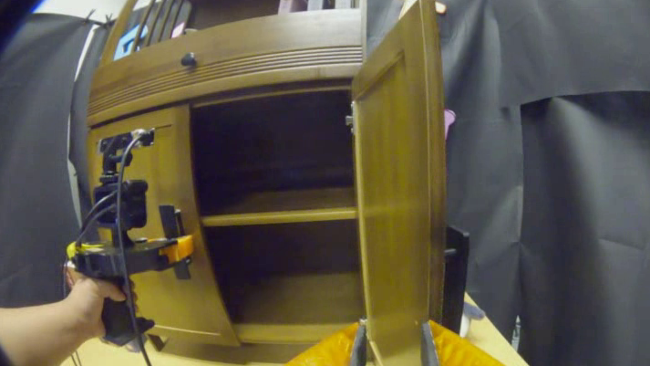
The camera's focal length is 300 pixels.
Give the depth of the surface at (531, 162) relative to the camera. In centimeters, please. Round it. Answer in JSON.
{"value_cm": 80}
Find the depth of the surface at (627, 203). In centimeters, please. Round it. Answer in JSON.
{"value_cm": 38}
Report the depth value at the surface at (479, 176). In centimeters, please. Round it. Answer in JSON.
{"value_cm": 100}
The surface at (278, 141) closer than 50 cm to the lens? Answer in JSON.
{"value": false}
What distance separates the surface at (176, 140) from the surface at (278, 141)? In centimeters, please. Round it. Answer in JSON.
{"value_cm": 29}
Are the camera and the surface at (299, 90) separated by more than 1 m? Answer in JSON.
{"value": false}
